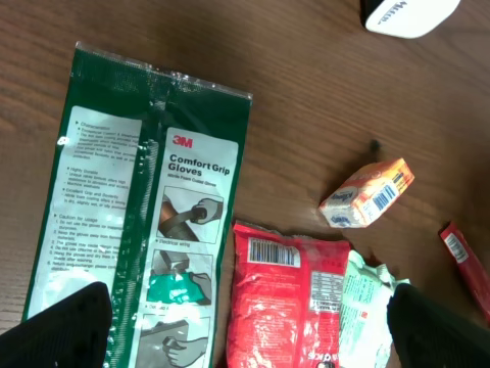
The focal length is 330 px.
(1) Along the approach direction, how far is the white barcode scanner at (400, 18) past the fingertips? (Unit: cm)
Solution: 31.4 centimetres
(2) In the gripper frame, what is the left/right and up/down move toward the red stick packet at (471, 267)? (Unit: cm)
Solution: Right by 25.1 centimetres, down by 17.3 centimetres
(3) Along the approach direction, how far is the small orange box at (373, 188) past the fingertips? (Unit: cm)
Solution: 18.0 centimetres
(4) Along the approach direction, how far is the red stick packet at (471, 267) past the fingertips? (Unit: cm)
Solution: 22.0 centimetres
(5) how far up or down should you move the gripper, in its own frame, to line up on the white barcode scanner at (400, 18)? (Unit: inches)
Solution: Up by 3.0 inches
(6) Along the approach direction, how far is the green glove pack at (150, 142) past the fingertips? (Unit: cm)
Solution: 17.1 centimetres
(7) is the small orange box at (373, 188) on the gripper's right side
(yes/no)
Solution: Yes
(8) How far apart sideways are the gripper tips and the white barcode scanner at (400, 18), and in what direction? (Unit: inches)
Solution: Right by 6.3 inches
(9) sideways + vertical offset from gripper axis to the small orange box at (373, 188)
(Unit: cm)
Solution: Right by 10.7 centimetres, down by 5.4 centimetres
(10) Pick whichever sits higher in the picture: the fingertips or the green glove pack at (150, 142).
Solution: The green glove pack at (150, 142)
